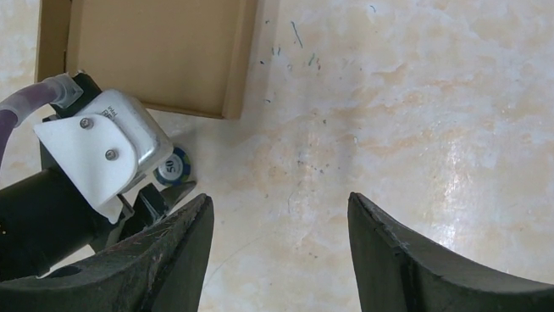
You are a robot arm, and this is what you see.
* **fingers to the blue poker chip at [174, 170] forward along the gripper's pointing direction (metres):** 0.130
* **the blue poker chip at [174, 170] left-right offset relative to the gripper (metres; positive means right):** -0.106
* **the box at [148, 7] distance along gripper axis (metres):** 0.246
